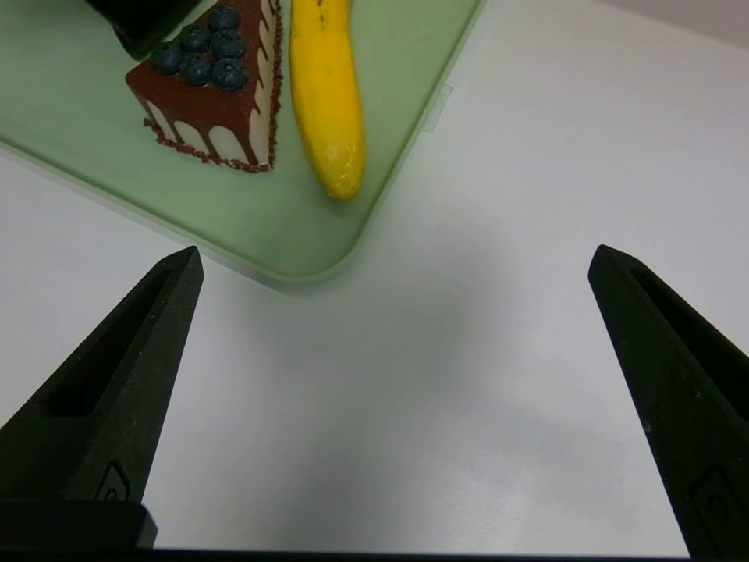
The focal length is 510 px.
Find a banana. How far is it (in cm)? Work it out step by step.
Position in the image: (324, 76)
Opposite edges: (293, 102), (359, 96)
Size in the image = sqrt((359 - 293)**2 + (102 - 96)**2) = 66 px
True size ~ 3.3 cm
Distance = focal length * true size / size in the image = 510 * 3.3 / 66 = 25.5 cm
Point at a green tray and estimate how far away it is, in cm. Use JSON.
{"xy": [15, 65], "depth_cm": 30.1}
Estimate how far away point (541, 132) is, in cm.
26.9
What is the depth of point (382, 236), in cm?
26.2
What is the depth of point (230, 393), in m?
0.248
